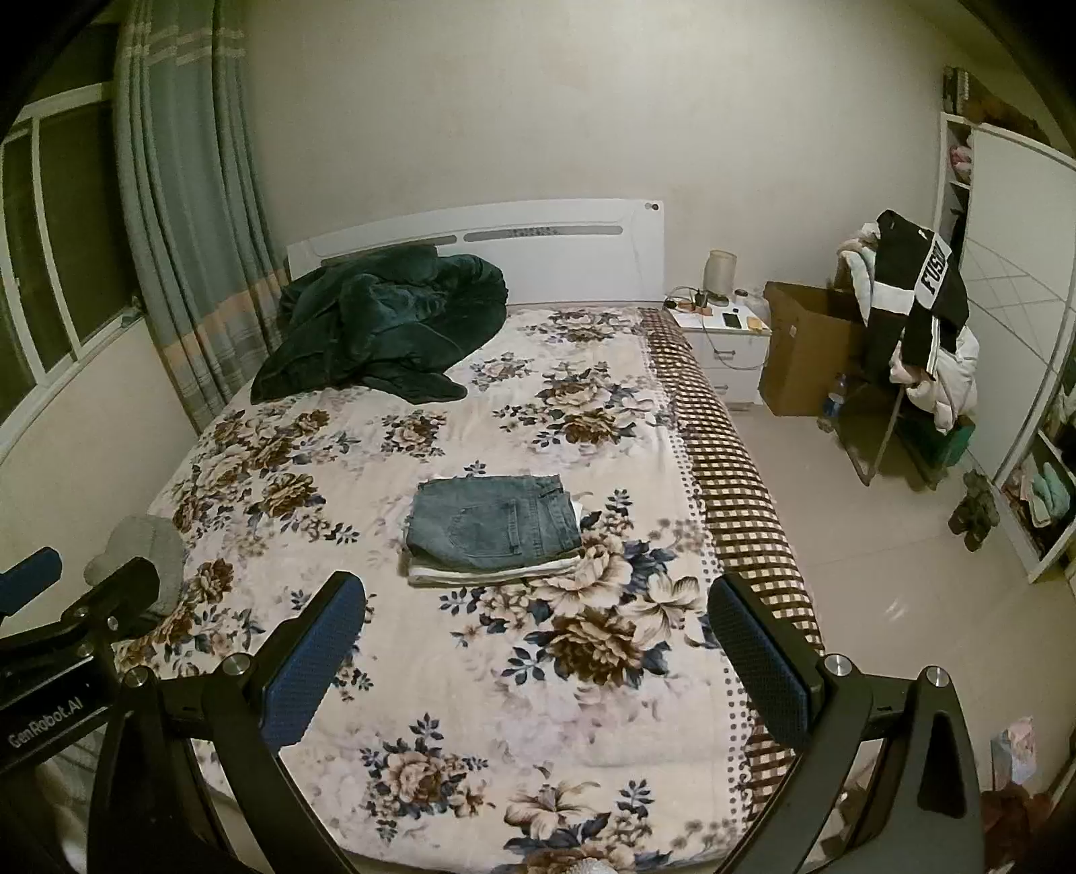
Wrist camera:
true length of the grey cloth at (469, 523) ... 0.311 m
Euclidean the nightstand at (730, 356)–the floral bedspread at (536, 727) ... 1.681 m
the grey cloth at (469, 523) z-depth ... 0.777 m
